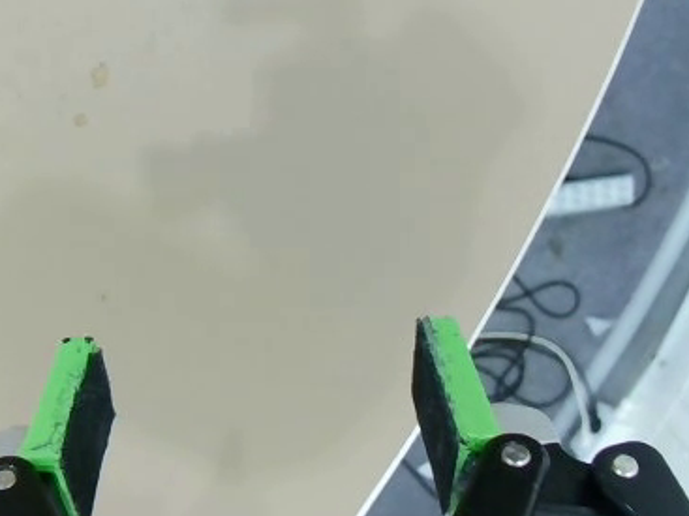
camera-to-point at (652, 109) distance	126.8 centimeters
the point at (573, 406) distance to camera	150.9 centimeters
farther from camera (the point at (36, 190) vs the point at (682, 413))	The point at (682, 413)
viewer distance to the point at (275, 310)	33.4 centimeters
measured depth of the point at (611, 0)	29.5 centimeters
